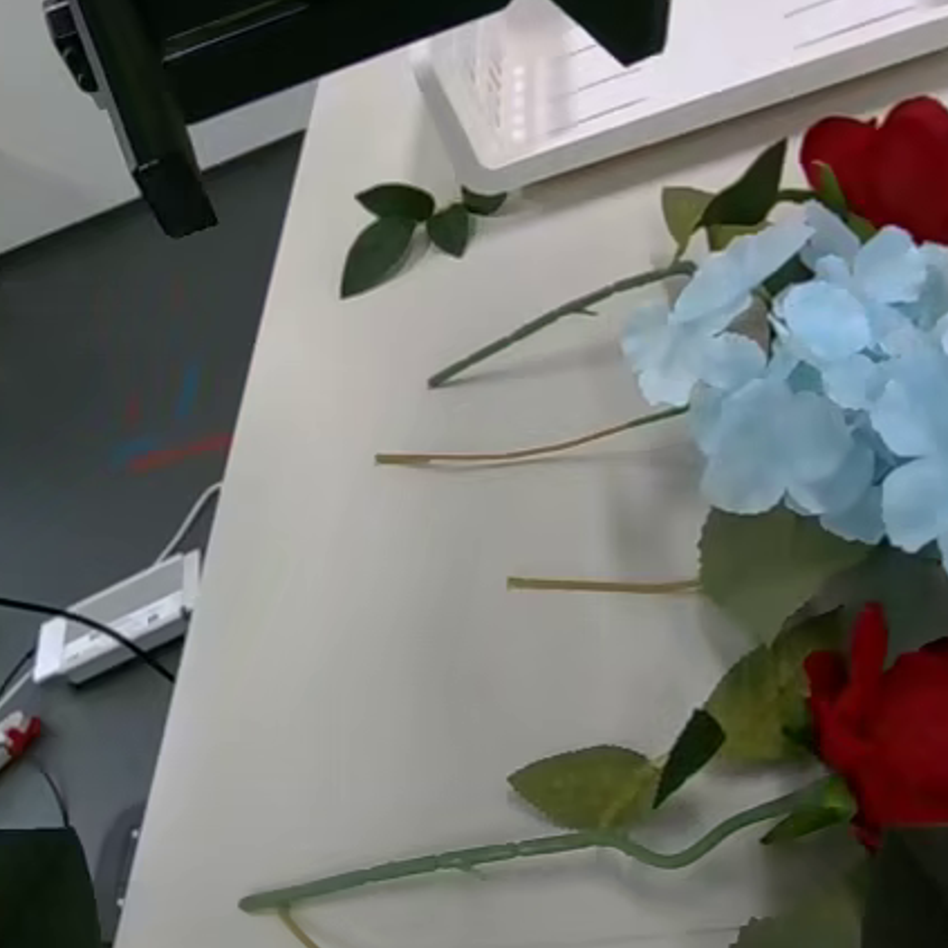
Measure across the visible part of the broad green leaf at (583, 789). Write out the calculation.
Real size ~ 2.9 cm
Endpoints: (583, 749), (583, 828)
Apparent size = 828 - 749 = 79 px
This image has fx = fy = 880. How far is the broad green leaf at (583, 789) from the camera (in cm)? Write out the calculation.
Distance from the camera = focal length * real size / apparent size = 880 * 2.9 / 79 = 32.3 cm
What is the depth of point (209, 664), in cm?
47.0
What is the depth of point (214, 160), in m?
2.750
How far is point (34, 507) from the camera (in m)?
2.006
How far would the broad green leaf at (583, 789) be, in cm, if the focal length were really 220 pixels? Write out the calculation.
Distance from the camera = focal length * real size / apparent size = 220 * 2.9 / 79 = 8.1 cm
